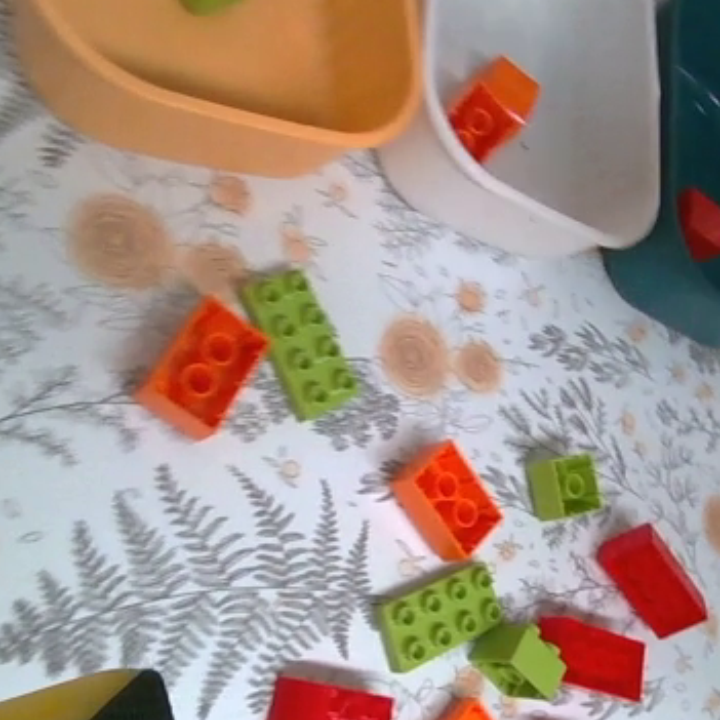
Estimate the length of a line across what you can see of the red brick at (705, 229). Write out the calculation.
Real span ~ 4.5 cm
Edge pixels: (699, 189), (710, 256)
Span in the image = sqrt((710 - 699)**2 + (256 - 189)**2) = 68 px
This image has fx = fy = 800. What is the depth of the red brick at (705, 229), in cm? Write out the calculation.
Distance = focal length * real span / span in the image = 800 * 4.5 / 68 = 52.9 cm
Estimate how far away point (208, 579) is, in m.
0.317
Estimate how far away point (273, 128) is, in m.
0.299
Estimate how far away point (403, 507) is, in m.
0.380
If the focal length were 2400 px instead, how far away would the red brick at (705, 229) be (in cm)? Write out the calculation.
Distance = focal length * real span / span in the image = 2400 * 4.5 / 68 = 158.8 cm
